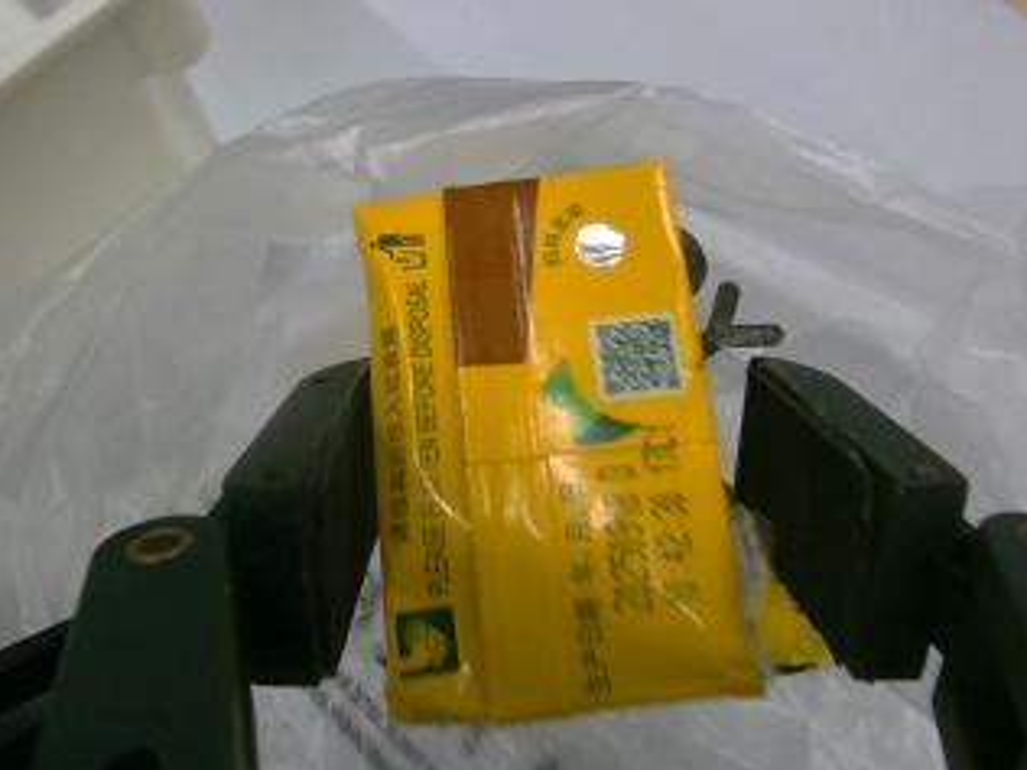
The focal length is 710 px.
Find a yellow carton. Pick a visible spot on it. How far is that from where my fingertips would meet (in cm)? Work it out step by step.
Where the fingertips would meet: pixel (577, 430), depth ≈ 11.2 cm
Yellow carton: pixel (563, 609), depth ≈ 7.5 cm
Ahead = object depth − fingertip depth = 7.5 − 11.2 = -3.7 cm
Right of the fingertips ≈ -0.4 cm
Down from the fingertips ≈ 1.7 cm
Distance = √(ahead² + right² + down²) = √((-3.7)² + (-0.4)² + 1.7²) = 4.1 cm
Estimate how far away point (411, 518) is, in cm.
7.8
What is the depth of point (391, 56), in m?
0.22
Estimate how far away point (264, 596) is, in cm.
6.8
